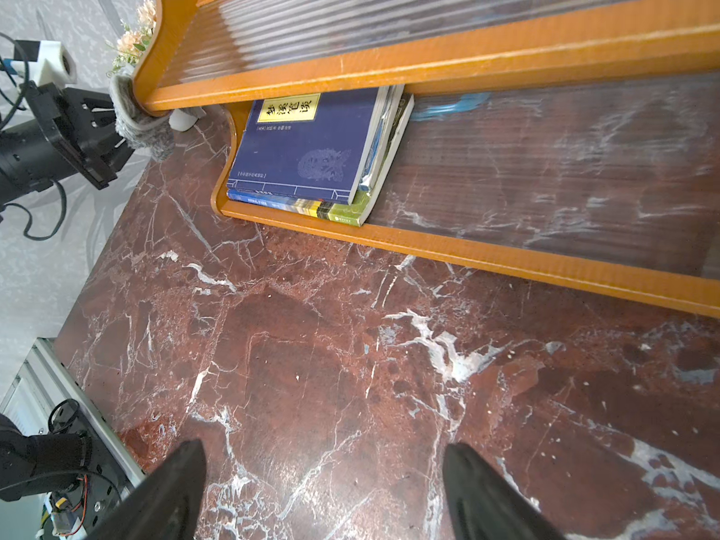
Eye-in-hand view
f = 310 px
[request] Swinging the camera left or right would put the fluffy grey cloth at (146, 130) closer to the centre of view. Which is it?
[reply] Left.
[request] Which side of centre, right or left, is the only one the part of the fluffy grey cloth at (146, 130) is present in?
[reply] Left.
